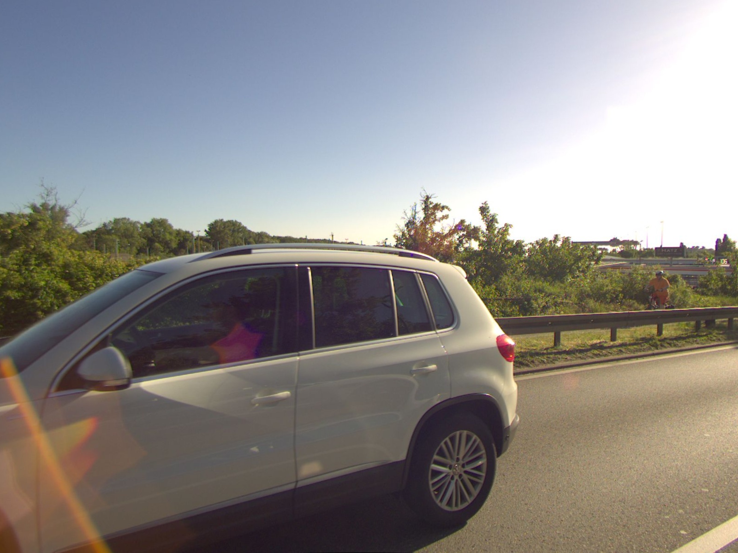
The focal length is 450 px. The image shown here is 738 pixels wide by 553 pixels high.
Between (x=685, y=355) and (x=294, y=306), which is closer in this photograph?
(x=294, y=306)

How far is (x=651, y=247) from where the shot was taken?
5808 cm

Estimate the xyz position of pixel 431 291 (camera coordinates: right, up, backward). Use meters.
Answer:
(0.39, -0.09, -2.85)

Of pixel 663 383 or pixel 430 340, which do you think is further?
pixel 663 383

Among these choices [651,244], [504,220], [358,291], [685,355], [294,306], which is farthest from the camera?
[651,244]

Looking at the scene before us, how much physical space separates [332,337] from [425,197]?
48.1 ft

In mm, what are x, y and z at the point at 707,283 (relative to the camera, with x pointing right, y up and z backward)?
(19132, -377, -26040)

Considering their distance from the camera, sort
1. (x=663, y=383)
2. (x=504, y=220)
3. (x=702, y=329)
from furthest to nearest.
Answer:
(x=504, y=220) > (x=702, y=329) > (x=663, y=383)

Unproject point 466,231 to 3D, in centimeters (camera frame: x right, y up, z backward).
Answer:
(336, 151, -1575)

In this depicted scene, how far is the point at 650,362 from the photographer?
8.25 m

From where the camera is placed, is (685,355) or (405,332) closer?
(405,332)

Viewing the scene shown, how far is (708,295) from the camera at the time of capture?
21768 mm

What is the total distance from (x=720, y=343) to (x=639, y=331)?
5.32 feet

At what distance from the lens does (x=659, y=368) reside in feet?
25.4

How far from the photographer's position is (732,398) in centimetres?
596

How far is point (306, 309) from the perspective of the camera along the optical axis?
7.89 ft

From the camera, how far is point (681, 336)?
10768 mm

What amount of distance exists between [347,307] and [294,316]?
60 cm

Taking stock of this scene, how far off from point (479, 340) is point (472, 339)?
0.24ft

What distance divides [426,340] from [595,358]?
6.78 m

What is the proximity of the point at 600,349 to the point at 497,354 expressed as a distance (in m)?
6.99

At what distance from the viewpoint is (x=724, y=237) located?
84.5 feet

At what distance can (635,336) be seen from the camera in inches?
401
